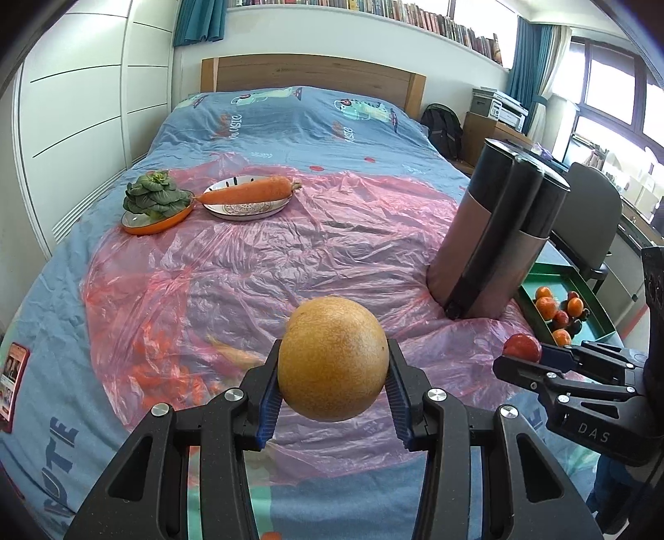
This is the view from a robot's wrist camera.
How far is the orange dish at (155, 224) from the blue bed cover at (290, 121)?
(1) 41.4 cm (2) 86.6 cm
=> 2
depth from camera for the round yellow-brown fruit at (333, 358)
(1) 5.0 cm (2) 8.0 cm (3) 12.8 cm
=> 2
the depth at the blue bed cover at (290, 121)?
(1) 189.5 cm (2) 368.5 cm (3) 716.9 cm (4) 97.4 cm
=> 4
Which lies at a shorter distance from the camera: the spot at (382, 85) or the orange dish at (155, 224)?
(1) the spot at (382, 85) (2) the orange dish at (155, 224)
=> 2
From the camera, how far is the white plate at (248, 210)?
(1) 45.1 cm (2) 88.9 cm
=> 1
